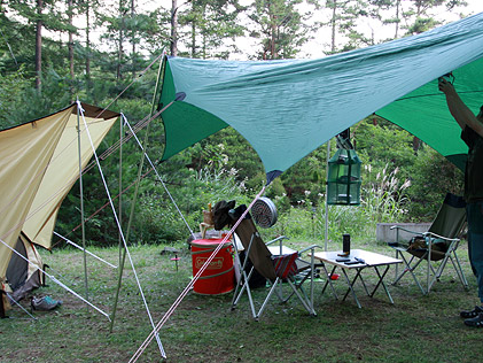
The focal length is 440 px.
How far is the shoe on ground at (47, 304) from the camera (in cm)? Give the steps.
Edge pixels: (30, 304), (61, 303)
Real size ≈ 24.9 cm
Apparent size = √((61 − 30)² + (304 − 303)²) = 31 px
Depth = focal length × real size ÷ apparent size = 440 × 24.9 ÷ 31 = 353.4 cm
